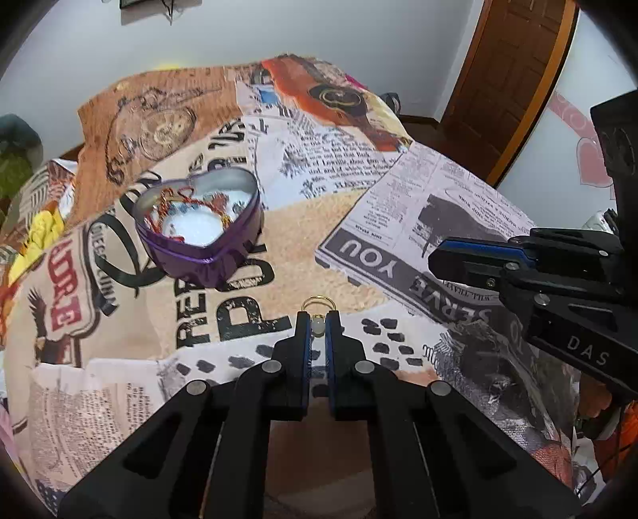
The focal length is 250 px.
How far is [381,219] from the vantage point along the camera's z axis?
0.200 m

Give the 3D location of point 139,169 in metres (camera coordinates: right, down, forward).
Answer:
(-0.331, -0.161, 0.338)

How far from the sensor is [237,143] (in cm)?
24.5

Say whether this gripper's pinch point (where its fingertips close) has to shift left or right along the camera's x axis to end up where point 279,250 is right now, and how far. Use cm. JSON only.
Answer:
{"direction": "left", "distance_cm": 2.9}

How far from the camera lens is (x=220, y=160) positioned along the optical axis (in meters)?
0.222

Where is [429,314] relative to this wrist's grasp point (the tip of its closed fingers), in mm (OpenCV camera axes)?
(72, 3, 15)

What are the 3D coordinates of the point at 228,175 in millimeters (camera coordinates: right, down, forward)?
(-77, -68, 188)

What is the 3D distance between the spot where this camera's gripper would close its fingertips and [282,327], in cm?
2.1

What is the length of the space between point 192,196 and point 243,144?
0.343 ft

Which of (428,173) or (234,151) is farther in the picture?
(428,173)

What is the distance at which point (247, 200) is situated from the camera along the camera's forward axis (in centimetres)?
17.0

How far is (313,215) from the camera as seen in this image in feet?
0.657

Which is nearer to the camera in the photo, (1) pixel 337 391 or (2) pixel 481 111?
(1) pixel 337 391

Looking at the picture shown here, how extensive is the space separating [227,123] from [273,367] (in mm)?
343

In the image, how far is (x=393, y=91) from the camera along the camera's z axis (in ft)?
4.840

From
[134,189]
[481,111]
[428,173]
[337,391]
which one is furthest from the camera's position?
[481,111]

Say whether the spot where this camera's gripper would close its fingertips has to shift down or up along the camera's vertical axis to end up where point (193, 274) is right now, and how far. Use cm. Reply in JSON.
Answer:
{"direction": "up", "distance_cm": 2.4}

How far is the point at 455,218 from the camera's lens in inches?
8.44

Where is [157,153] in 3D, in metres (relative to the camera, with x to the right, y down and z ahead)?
(-0.306, -0.195, 0.357)

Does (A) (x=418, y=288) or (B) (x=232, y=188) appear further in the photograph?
(B) (x=232, y=188)

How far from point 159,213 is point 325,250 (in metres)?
0.128

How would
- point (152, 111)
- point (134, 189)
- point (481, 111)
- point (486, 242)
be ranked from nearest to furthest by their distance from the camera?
point (486, 242) < point (134, 189) < point (152, 111) < point (481, 111)

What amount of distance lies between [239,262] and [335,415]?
11.9 cm

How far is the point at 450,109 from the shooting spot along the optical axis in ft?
5.174

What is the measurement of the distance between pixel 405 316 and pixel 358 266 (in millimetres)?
48

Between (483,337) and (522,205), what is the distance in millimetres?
1175

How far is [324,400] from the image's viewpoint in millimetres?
100
